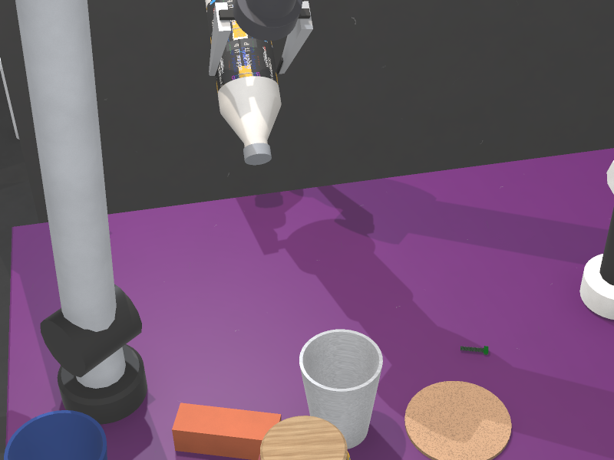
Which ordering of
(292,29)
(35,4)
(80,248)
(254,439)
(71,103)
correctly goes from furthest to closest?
(292,29) > (254,439) > (80,248) > (71,103) > (35,4)

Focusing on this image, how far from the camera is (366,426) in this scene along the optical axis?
0.967m

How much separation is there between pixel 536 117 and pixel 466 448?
0.784 m

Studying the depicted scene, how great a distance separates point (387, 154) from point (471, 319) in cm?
56.6

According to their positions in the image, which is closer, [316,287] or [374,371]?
[374,371]

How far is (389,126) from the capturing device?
1587 mm

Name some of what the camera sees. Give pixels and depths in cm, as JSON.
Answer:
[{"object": "coaster", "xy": [457, 422], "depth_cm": 99.0}, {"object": "block", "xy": [221, 431], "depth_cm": 95.4}]

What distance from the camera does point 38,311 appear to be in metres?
1.114

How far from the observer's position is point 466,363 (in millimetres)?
1050

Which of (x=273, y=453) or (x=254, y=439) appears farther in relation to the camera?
(x=254, y=439)

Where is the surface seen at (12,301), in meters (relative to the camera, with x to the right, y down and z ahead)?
(-0.308, 0.075, 1.126)

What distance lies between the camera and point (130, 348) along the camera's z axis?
1025mm

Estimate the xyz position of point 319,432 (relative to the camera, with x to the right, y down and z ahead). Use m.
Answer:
(0.010, 0.154, 0.821)

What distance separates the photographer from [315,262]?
3.818ft

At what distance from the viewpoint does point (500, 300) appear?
3.659ft

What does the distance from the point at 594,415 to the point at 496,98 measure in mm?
698

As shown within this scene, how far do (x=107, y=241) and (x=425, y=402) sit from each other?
0.337m

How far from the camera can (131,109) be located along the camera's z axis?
1.484 metres
